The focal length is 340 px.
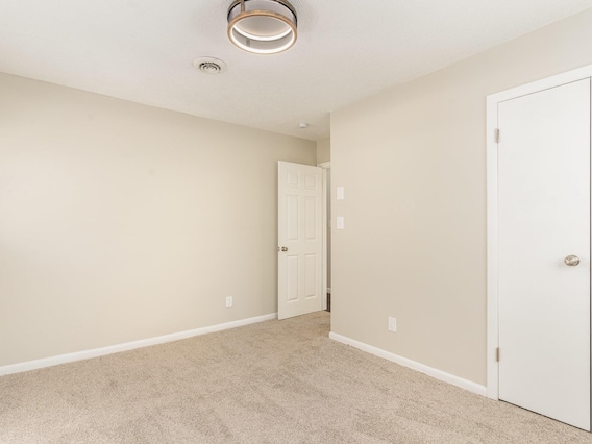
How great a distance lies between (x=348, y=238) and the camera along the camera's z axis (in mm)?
3437

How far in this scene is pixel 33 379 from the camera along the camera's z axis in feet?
8.60

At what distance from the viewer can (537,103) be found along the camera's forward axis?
215cm

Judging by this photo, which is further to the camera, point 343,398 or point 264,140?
point 264,140

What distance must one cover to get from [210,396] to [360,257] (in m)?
1.76

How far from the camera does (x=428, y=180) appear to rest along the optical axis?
2730mm

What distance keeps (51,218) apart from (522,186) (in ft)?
11.8

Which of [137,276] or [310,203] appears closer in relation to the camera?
[137,276]

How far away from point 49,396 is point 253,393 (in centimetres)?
141

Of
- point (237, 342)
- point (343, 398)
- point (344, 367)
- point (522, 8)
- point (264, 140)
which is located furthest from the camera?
point (264, 140)

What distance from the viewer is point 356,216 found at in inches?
132

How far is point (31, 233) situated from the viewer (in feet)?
9.24

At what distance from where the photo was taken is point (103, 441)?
74.2 inches

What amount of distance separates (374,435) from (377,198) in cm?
188

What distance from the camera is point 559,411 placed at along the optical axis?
6.79 feet

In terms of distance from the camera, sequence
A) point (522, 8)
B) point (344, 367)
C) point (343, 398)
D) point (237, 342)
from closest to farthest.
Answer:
point (522, 8)
point (343, 398)
point (344, 367)
point (237, 342)

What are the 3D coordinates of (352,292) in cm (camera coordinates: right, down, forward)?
(56, 69, 339)

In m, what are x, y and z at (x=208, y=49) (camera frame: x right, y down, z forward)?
(-0.60, -1.18, 2.35)

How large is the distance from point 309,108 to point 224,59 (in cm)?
120

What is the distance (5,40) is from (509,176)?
3.40 m

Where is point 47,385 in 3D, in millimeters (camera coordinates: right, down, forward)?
(-1849, 1214, 2542)

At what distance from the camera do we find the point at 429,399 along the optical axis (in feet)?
7.65
